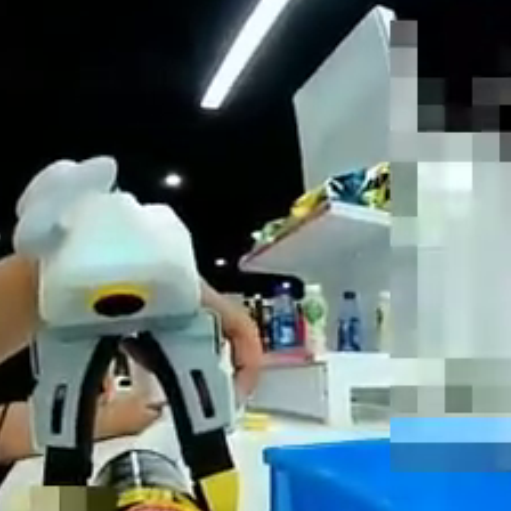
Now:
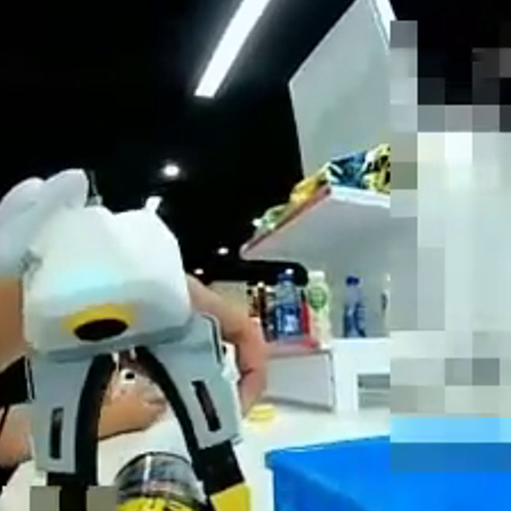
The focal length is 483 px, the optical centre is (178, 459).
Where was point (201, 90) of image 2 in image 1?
[207, 101]
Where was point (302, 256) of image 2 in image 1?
[299, 270]
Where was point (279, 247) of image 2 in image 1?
[277, 260]
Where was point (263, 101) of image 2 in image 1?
[267, 115]
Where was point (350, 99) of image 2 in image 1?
[352, 118]
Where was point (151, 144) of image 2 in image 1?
[154, 153]
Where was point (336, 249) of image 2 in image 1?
[334, 264]
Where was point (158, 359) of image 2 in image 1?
[161, 346]
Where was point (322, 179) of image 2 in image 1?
[323, 194]
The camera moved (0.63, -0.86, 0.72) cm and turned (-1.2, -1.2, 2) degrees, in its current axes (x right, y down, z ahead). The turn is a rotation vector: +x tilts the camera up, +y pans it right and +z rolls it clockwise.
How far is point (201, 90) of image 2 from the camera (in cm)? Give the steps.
Same point in image 1: (207, 101)
Lens distortion: too large to triangulate
Depth: about 226.0 cm
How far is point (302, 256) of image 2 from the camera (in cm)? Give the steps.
Same point in image 1: (299, 270)
Lens distortion: too large to triangulate
Depth: about 147.3 cm
